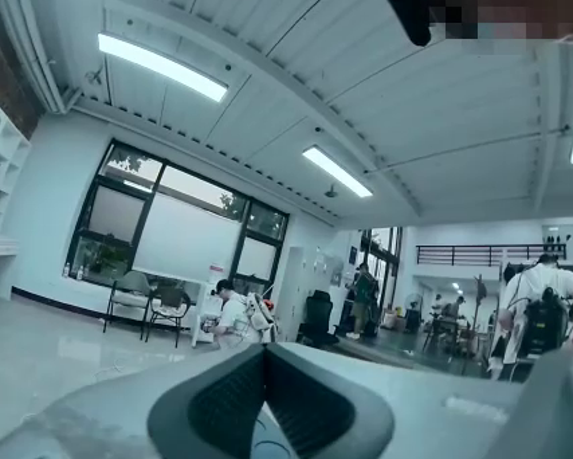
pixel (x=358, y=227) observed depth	4308 mm
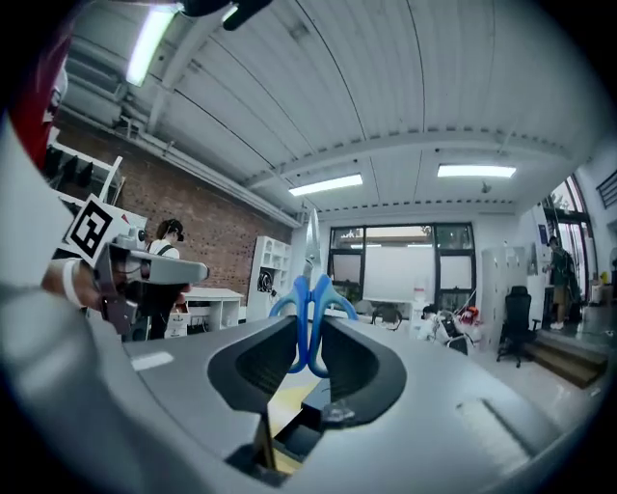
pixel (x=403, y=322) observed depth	2445 mm
